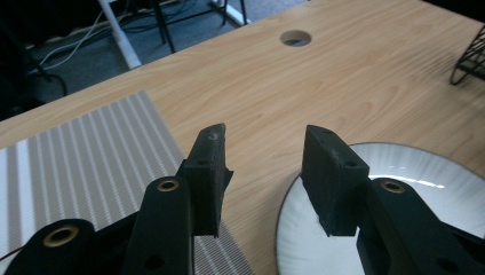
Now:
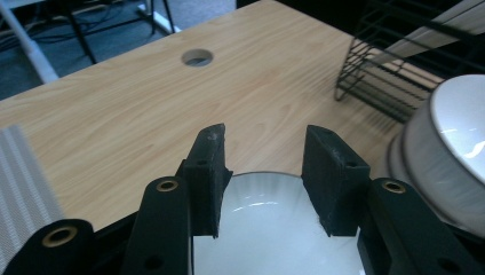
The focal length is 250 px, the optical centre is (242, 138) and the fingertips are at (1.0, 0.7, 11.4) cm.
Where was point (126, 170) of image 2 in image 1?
[240, 134]
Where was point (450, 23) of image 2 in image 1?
out of view
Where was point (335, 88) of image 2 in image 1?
[452, 72]
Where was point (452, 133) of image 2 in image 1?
out of view
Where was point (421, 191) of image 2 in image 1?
out of view
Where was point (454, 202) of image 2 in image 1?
out of view
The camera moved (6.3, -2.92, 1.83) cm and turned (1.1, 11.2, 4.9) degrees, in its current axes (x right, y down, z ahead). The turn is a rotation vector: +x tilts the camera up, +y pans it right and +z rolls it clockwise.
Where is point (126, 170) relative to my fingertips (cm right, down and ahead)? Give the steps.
Same point in image 1: (240, 134)
Lens distortion: small
Without the rotation = (240, 134) rotated by (-1.1, -11.2, -4.9) degrees = (190, 141)
Shift in x = 190 − 126 = 64 px
Pixels from centre = 190 − 242 = -52 px
Depth = (focal length × move right − pixels from centre × move ahead) / shift = (250 × 6.3 − (-52) × 1.83) / 64 = (1575 − (-95.16)) / 64 = 1670.16 / 64 = 26.1 cm
Right of the camera = (x − centre x) × depth / focal length = (126 − 242) × 26.1 / 250 = -12.1 cm
Down from the camera = (y − centre y) × depth / focal length = (170 − 138) × 26.1 / 250 = 3.3 cm
Offset = (right, down, depth) − fingertips = (-12.1, 3.3, 26.1) − (1.0, 0.7, 11.4) = (-13.1, 2.6, 14.7) cm
Would the fingertips close on that exact spot? no
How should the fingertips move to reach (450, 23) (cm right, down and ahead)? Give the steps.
Same point in image 1: out of view, so can't triangulate
Estimated depth ≈ 20.1 cm
Right of the camera ≈ 16.9 cm
Down from the camera ≈ -9.3 cm
Offset = (right, down, depth) − fingertips = (16.9, -9.3, 20.1) − (1.0, 0.7, 11.4) = (15.9, -10.0, 8.7) cm
Would the fingertips close on that exact spot? no
